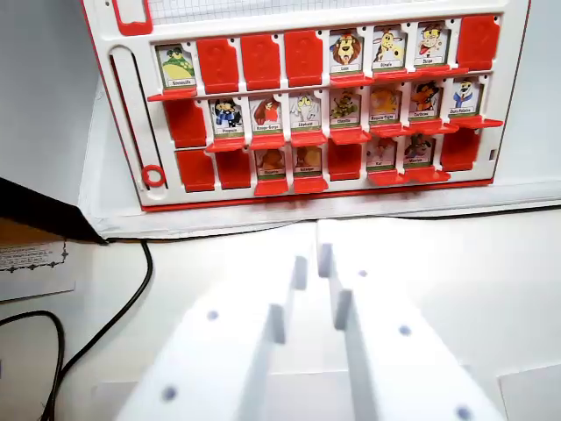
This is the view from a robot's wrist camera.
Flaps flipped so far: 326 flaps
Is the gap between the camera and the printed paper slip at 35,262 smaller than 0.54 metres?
Yes
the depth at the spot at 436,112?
Roughly 0.251 metres from the viewpoint.
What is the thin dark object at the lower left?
It is a black cable.
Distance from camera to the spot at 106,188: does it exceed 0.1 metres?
Yes
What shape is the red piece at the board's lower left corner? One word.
Ring
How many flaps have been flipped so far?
So far, 326 flaps have been flipped.
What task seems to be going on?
Handling flaps on a guessing game board
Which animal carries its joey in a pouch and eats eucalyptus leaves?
The koala
